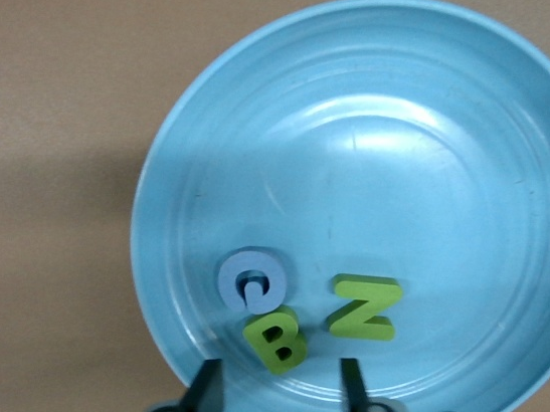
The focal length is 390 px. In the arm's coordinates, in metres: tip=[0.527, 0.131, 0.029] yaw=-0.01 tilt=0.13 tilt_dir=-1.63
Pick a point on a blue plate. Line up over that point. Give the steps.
Blue plate: pixel (404, 144)
Where the gripper would land: (282, 351)
Gap right in the image ≈ 0.056 m
Gap up in the image ≈ 0.095 m
Image right, in the arm's axes = (cos(yaw), sin(yaw)) = (cos(-0.01), sin(-0.01)) = (1.000, -0.010)
Image up, in the arm's axes = (-sin(yaw), cos(yaw)) = (0.010, 1.000)
Move = gap right * image right + gap up * image up = 0.056 * (1.000, -0.010) + 0.095 * (0.010, 1.000) = (0.057, 0.094) m
New position = tip + move = (0.527, 0.131) + (0.057, 0.094) = (0.584, 0.225) m
Distance to move = sqrt(0.057^2 + 0.094^2) = 0.110 m
Lined up to begin with (within 0.02 m)? 0.110 >= 0.02, so no
